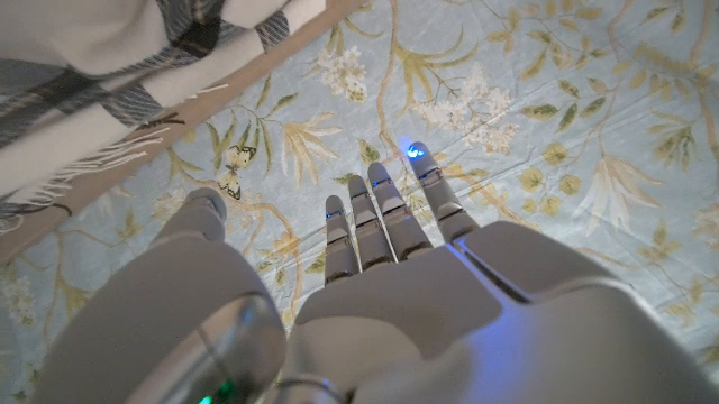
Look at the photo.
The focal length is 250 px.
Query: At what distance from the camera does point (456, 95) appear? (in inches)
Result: Its depth is about 15.1 inches.
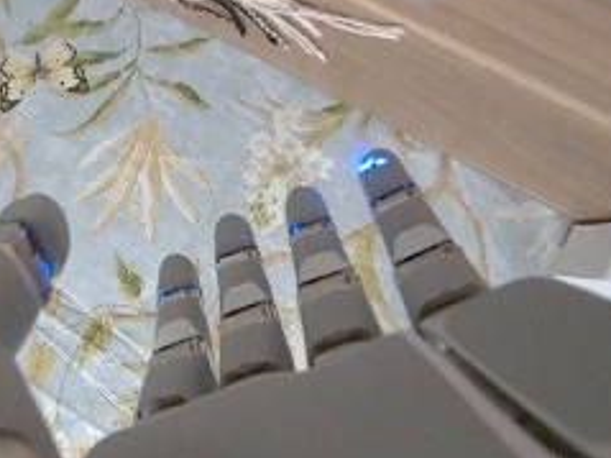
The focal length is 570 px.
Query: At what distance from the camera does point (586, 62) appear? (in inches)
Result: Its depth is about 12.0 inches.
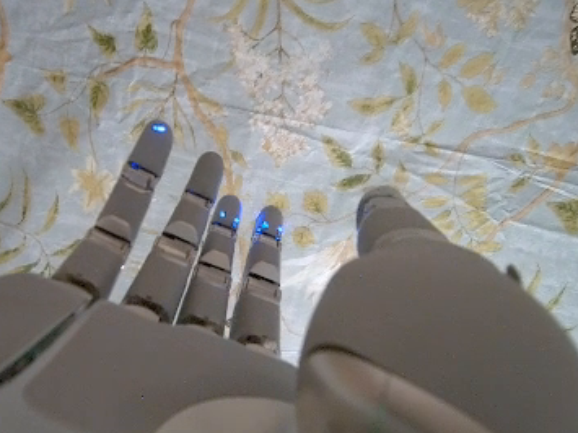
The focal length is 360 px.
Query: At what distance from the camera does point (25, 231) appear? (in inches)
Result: Its depth is about 17.6 inches.
